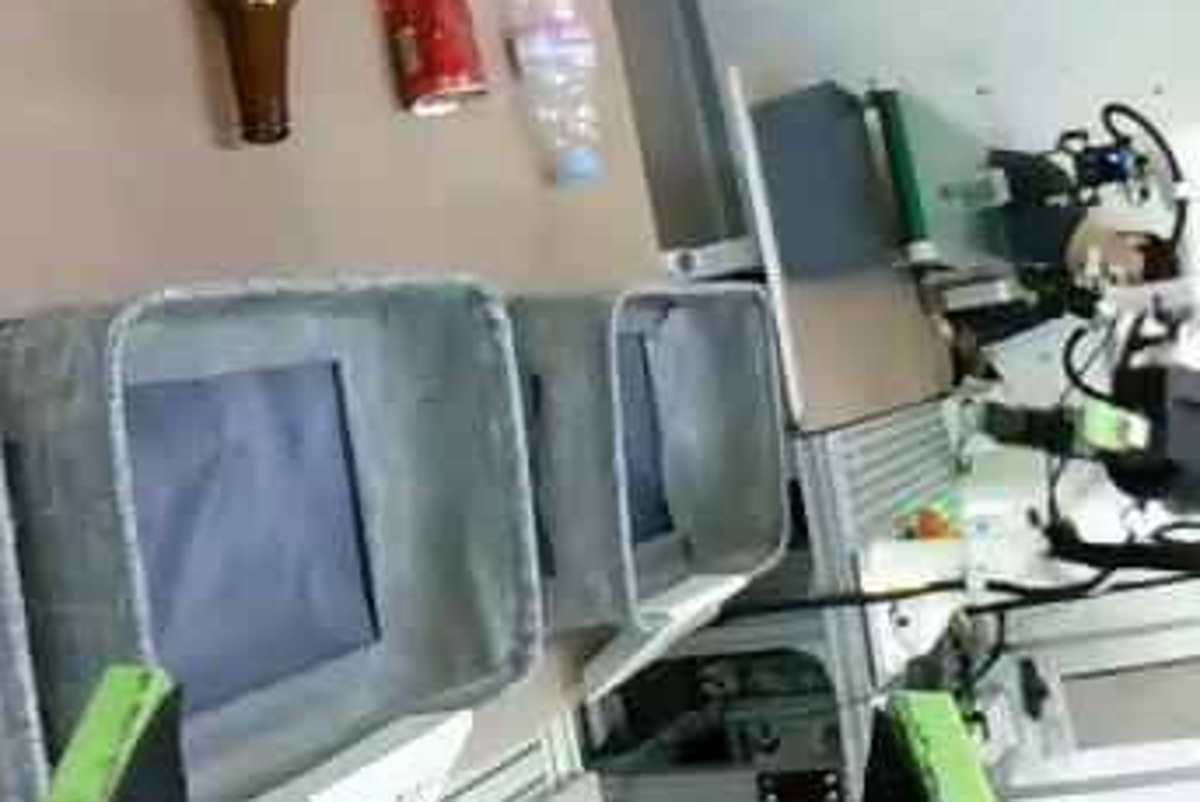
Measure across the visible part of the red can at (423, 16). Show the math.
Physical span ~ 5.5 cm
Edges: (386, 25), (468, 6)
Span in pixels = sqrt((468 - 386)**2 + (25 - 6)**2) = 84 px
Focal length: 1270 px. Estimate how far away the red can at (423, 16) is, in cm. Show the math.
Depth = focal length * physical span / span in pixels = 1270 * 5.5 / 84 = 83.2 cm
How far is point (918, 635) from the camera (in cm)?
188.8
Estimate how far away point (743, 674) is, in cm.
225.8
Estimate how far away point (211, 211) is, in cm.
65.3
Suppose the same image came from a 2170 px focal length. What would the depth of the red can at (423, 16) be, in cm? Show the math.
Depth = focal length * physical span / span in pixels = 2170 * 5.5 / 84 = 142.1 cm
